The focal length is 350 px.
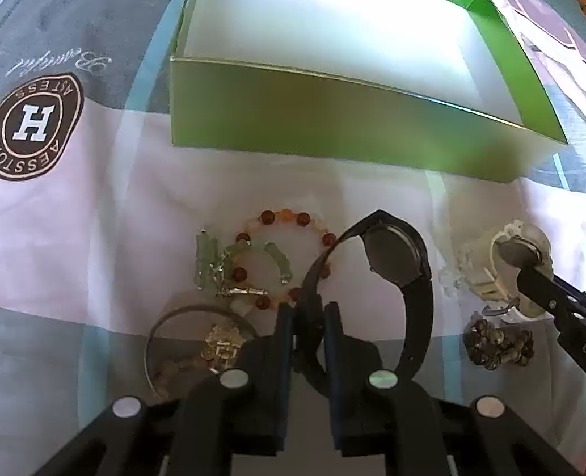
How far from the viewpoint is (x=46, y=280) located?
150 millimetres

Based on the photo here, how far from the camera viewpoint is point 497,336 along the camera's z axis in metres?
0.21

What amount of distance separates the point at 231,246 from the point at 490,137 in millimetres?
173

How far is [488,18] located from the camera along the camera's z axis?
26.0cm

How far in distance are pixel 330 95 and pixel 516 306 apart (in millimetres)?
170

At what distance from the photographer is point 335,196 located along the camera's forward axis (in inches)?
8.31

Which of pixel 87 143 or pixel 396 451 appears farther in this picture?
pixel 87 143

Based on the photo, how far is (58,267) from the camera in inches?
6.05

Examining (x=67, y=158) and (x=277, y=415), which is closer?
(x=277, y=415)

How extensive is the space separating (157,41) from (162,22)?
0.02m

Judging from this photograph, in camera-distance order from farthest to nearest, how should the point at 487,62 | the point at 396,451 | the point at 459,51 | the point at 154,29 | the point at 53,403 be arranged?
the point at 459,51
the point at 487,62
the point at 154,29
the point at 53,403
the point at 396,451

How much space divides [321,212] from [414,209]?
0.07 m

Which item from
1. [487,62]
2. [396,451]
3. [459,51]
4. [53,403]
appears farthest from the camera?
[459,51]

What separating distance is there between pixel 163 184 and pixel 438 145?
0.17m

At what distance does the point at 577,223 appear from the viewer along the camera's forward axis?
0.941 ft

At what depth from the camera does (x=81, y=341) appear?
147 mm

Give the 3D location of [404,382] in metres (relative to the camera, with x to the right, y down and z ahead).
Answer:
(0.027, 0.035, 0.076)

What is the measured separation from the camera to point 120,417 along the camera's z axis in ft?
0.21

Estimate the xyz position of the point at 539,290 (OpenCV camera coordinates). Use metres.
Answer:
(0.155, 0.035, 0.179)

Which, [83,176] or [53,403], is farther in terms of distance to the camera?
[83,176]

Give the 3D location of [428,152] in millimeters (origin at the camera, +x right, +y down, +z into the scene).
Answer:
(88, -56, 212)

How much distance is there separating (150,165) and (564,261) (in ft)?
1.17

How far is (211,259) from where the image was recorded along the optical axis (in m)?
0.18
